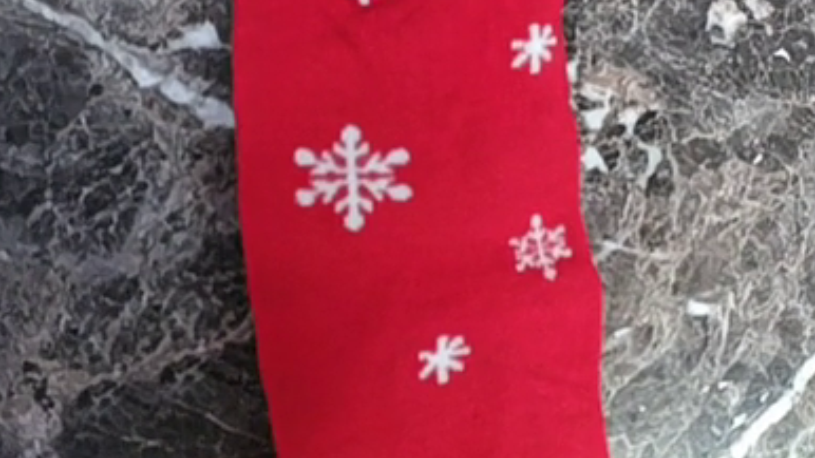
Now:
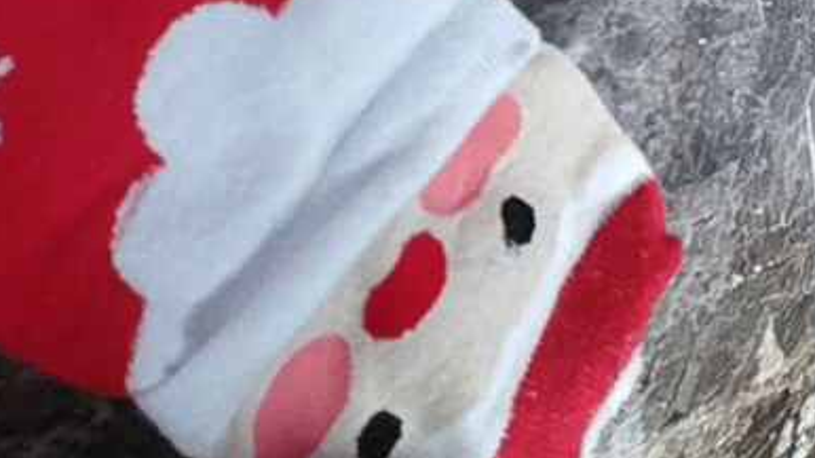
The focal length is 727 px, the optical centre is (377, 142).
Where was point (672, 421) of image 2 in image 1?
out of view
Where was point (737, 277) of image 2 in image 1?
out of view
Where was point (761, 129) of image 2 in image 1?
out of view
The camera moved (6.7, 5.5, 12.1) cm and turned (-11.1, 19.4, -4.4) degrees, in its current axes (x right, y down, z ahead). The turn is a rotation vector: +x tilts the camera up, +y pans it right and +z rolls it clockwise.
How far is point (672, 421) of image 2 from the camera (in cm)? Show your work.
In image 1: out of view, so can't triangulate
Depth by eye ≈ 13.2 cm
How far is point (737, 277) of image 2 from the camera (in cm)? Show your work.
In image 1: out of view, so can't triangulate
Depth by eye ≈ 14.2 cm
